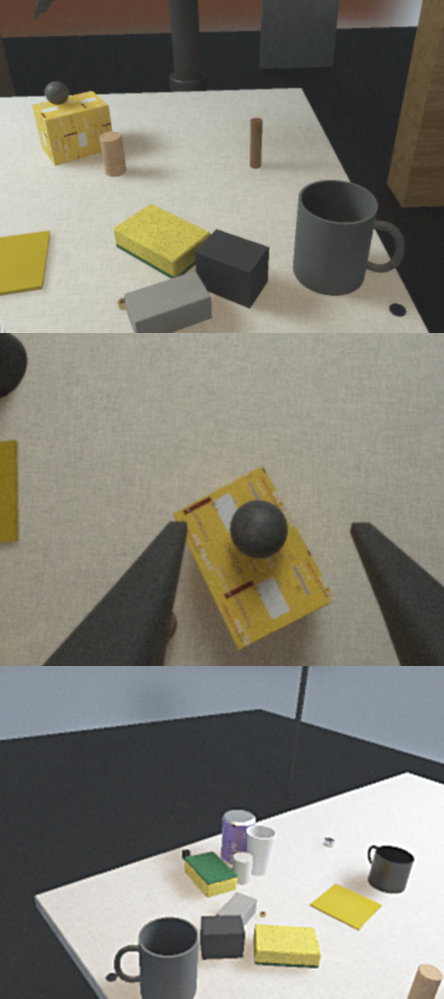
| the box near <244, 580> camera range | 0.263 metres. |
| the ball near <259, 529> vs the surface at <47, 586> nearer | The ball near <259, 529>. |
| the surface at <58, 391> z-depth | 0.383 metres. |
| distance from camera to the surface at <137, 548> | 0.363 metres. |
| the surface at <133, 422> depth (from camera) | 0.371 metres. |
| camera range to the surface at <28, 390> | 0.387 metres. |
